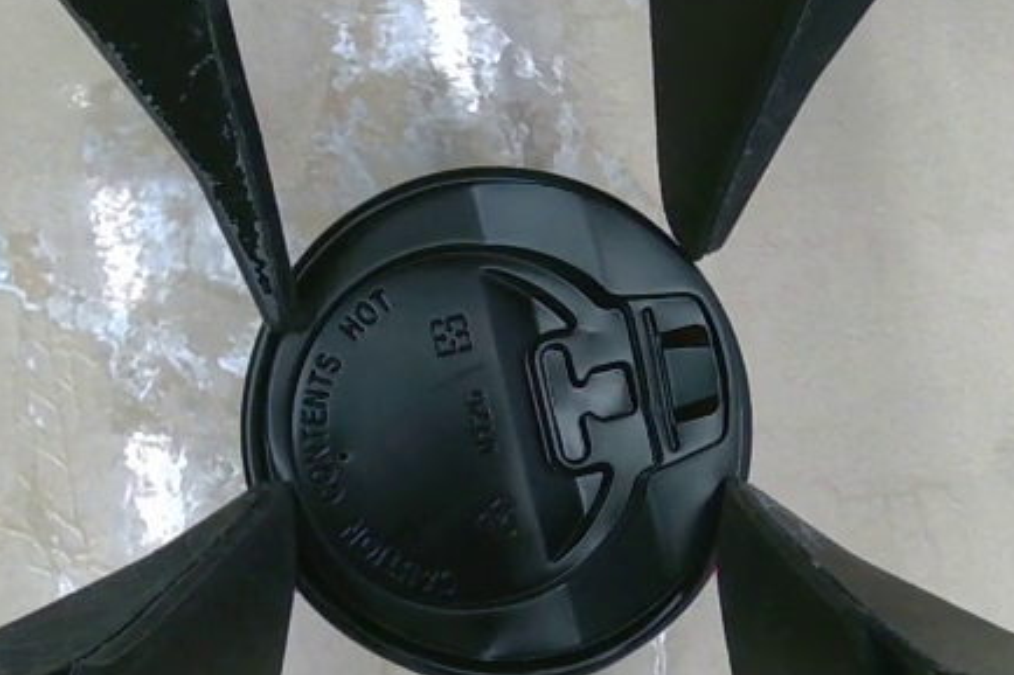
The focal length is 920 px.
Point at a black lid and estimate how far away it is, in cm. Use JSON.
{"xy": [505, 423], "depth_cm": 15.3}
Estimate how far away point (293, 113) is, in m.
0.271
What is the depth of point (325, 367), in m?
0.151
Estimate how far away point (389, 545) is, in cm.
14.9
